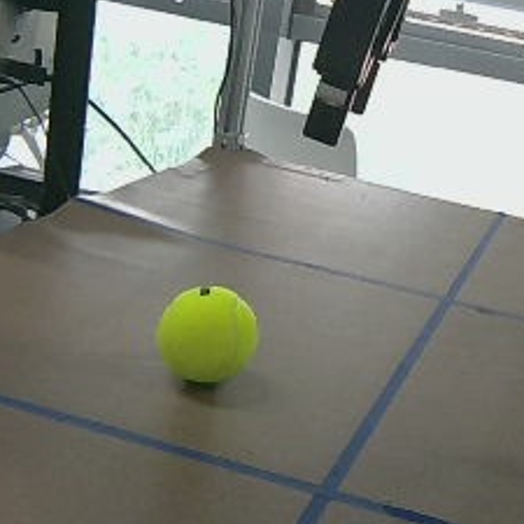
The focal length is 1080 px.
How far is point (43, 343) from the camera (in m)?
0.77
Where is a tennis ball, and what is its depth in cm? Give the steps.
Pixel: (208, 327)
Edges: (157, 335), (257, 335)
Apparent size = 257 - 157 = 100 px
Actual size ≈ 6.8 cm
Distance from the camera = focal length * actual size / apparent size = 1080 * 6.8 / 100 = 73.4 cm
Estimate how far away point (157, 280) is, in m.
0.94
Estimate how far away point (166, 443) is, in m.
0.67
